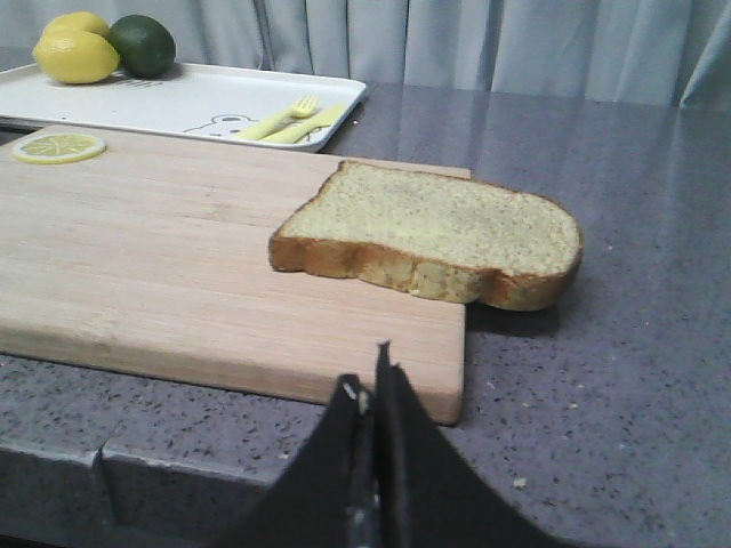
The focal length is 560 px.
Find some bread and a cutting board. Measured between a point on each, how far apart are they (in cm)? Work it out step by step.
Bread: pixel (425, 234), depth ≈ 27.4 cm
Cutting board: pixel (135, 271), depth ≈ 26.4 cm
Gap across the image ≈ 13.8 cm
Depth gap = 27.4 - 26.4 = 1.0 cm
Distance = √(gap across the image² + depth gap²) = √(13.8² + 1.0²) = 13.8 cm
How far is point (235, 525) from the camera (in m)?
0.066
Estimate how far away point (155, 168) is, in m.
0.379
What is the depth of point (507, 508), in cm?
6.8
